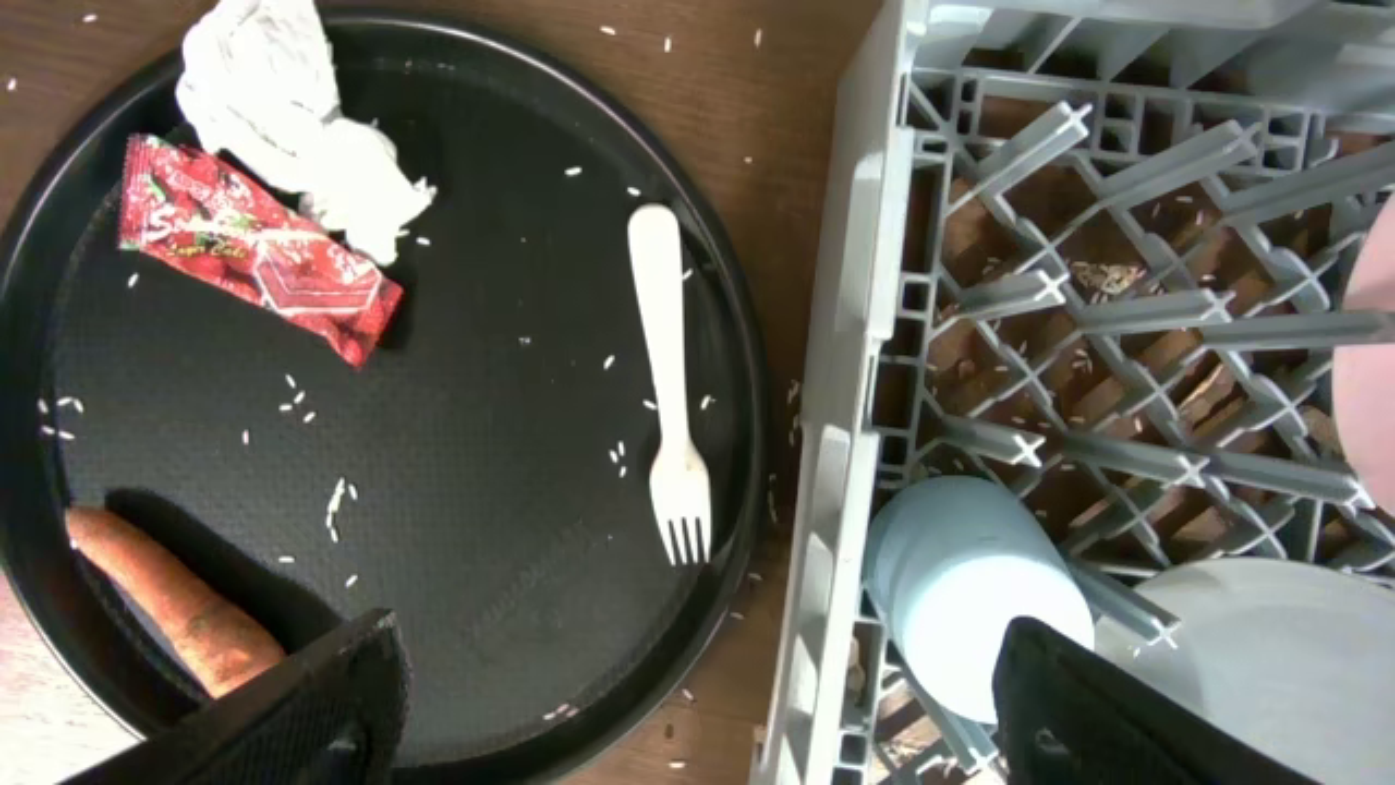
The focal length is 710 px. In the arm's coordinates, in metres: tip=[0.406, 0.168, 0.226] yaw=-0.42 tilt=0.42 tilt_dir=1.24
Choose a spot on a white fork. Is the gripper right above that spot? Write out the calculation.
White fork: pixel (681, 491)
Where the gripper would land: (714, 461)
Gap right in the image ≈ -0.014 m
Gap up in the image ≈ -0.012 m
Image right, in the arm's axes = (cos(yaw), sin(yaw)) = (cos(-0.42), sin(-0.42)) = (0.913, -0.408)
Image up, in the arm's axes = (-sin(yaw), cos(yaw)) = (0.408, 0.913)
Move = gap right * image right + gap up * image up = -0.014 * (0.913, -0.408) + (-0.012) * (0.408, 0.913) = (-0.018, -0.005) m
New position = tip + move = (0.406, 0.168) + (-0.018, -0.005) = (0.388, 0.163) m
Length of the move = sqrt((-0.018)^2 + (-0.005)^2) = 0.019 m
Lined up (within 0.02 m)? 0.019 < 0.02, so yes
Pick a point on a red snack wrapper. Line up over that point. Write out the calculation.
Red snack wrapper: pixel (205, 221)
Where the gripper would land: (714, 461)
Gap right in the image ≈ -0.233 m
Gap up in the image ≈ 0.107 m
Image right, in the arm's axes = (cos(yaw), sin(yaw)) = (cos(-0.42), sin(-0.42)) = (0.913, -0.408)
Image up, in the arm's axes = (-sin(yaw), cos(yaw)) = (0.408, 0.913)
Move = gap right * image right + gap up * image up = -0.233 * (0.913, -0.408) + 0.107 * (0.408, 0.913) = (-0.169, 0.193) m
New position = tip + move = (0.406, 0.168) + (-0.169, 0.193) = (0.237, 0.361) m
Length of the move = sqrt((-0.169)^2 + 0.193^2) = 0.257 m
Lined up before the move (within 0.02 m)? 0.257 >= 0.02, so no
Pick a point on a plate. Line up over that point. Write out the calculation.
Plate: pixel (495, 526)
Where the gripper would land: (714, 461)
Gap right in the image ≈ -0.102 m
Gap up in the image ≈ -0.032 m
Image right, in the arm's axes = (cos(yaw), sin(yaw)) = (cos(-0.42), sin(-0.42)) = (0.913, -0.408)
Image up, in the arm's axes = (-sin(yaw), cos(yaw)) = (0.408, 0.913)
Move = gap right * image right + gap up * image up = -0.102 * (0.913, -0.408) + (-0.032) * (0.408, 0.913) = (-0.106, 0.012) m
New position = tip + move = (0.406, 0.168) + (-0.106, 0.012) = (0.300, 0.180) m
Length of the move = sqrt((-0.106)^2 + 0.012^2) = 0.107 m
Lined up before the move (within 0.02 m)? 0.107 >= 0.02, so no
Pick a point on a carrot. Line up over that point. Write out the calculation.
Carrot: pixel (229, 650)
Where the gripper would land: (714, 461)
Gap right in the image ≈ -0.213 m
Gap up in the image ≈ -0.084 m
Image right, in the arm's axes = (cos(yaw), sin(yaw)) = (cos(-0.42), sin(-0.42)) = (0.913, -0.408)
Image up, in the arm's axes = (-sin(yaw), cos(yaw)) = (0.408, 0.913)
Move = gap right * image right + gap up * image up = -0.213 * (0.913, -0.408) + (-0.084) * (0.408, 0.913) = (-0.229, 0.010) m
New position = tip + move = (0.406, 0.168) + (-0.229, 0.010) = (0.177, 0.178) m
Length of the move = sqrt((-0.229)^2 + 0.010^2) = 0.229 m
Lined up before the move (within 0.02 m)? 0.229 >= 0.02, so no
